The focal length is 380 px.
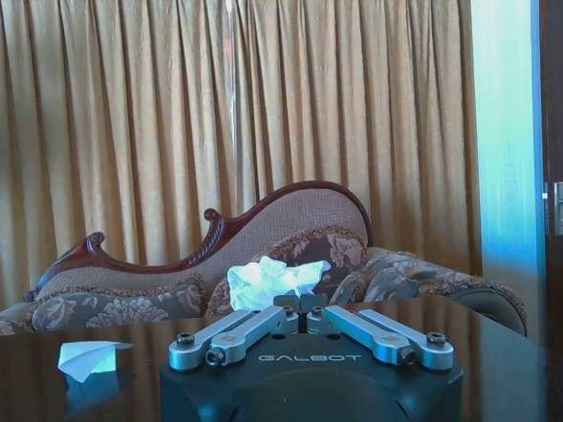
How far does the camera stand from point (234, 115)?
2370 mm

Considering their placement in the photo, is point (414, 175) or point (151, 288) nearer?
point (151, 288)

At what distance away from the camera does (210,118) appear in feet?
7.68

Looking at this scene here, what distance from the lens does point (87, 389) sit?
446 millimetres

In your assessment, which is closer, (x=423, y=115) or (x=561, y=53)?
(x=561, y=53)

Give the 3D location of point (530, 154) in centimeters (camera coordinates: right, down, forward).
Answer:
(117.5, -26.8, 175.9)

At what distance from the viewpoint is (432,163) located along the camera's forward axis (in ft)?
8.45

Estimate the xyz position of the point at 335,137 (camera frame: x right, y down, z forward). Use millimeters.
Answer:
(356, -493, 2494)

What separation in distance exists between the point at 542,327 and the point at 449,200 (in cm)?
103.8

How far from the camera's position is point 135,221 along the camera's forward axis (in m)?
2.33

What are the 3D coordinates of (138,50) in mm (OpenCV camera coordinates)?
(-879, -990, 2289)

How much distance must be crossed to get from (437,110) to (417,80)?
0.805 feet

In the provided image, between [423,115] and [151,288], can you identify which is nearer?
[151,288]

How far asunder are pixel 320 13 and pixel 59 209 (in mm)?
2081

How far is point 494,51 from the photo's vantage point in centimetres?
197.6

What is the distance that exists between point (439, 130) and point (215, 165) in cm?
153.7

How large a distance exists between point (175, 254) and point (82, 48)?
4.515 feet

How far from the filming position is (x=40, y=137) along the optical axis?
224.3cm

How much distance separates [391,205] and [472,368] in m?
2.17

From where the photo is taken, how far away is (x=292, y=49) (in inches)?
96.17

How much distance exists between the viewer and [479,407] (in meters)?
0.38
